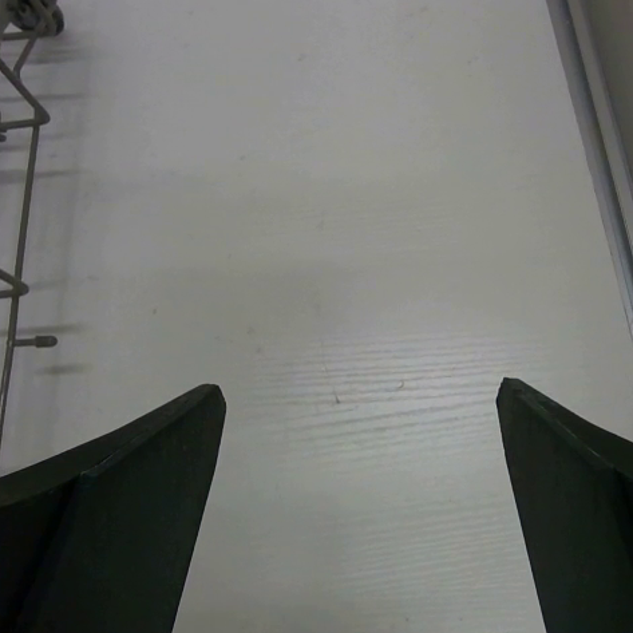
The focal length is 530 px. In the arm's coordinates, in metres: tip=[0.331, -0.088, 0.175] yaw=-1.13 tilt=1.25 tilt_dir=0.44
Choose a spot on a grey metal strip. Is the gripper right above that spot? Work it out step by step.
Grey metal strip: pixel (592, 101)
Going straight down, the gripper lands at: (371, 461)
Gap right in the image ~ 0.167 m
Gap up in the image ~ 0.262 m
Image right, in the arm's axes = (cos(yaw), sin(yaw)) = (cos(-1.13), sin(-1.13)) = (0.427, -0.904)
Image up, in the arm's axes = (-sin(yaw), cos(yaw)) = (0.904, 0.427)
Move = gap right * image right + gap up * image up = 0.167 * (0.427, -0.904) + 0.262 * (0.904, 0.427) = (0.308, -0.039) m
Goal = tip + move = (0.331, -0.088) + (0.308, -0.039) = (0.639, -0.127) m
Length of the move = sqrt(0.308**2 + (-0.039)**2) = 0.310 m
Lined up (within 0.02 m)? 0.310 >= 0.02, so no
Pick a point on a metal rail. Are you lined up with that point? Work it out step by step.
Metal rail: pixel (30, 20)
Going straight down, the gripper lands at: (371, 461)
Gap right in the image ~ -0.231 m
Gap up in the image ~ 0.287 m
Image right, in the arm's axes = (cos(yaw), sin(yaw)) = (cos(-1.13), sin(-1.13)) = (0.427, -0.904)
Image up, in the arm's axes = (-sin(yaw), cos(yaw)) = (0.904, 0.427)
Move = gap right * image right + gap up * image up = -0.231 * (0.427, -0.904) + 0.287 * (0.904, 0.427) = (0.161, 0.331) m
Goal = tip + move = (0.331, -0.088) + (0.161, 0.331) = (0.492, 0.243) m
Length of the move = sqrt(0.161**2 + 0.331**2) = 0.368 m
Lined up (within 0.02 m)? 0.368 >= 0.02, so no
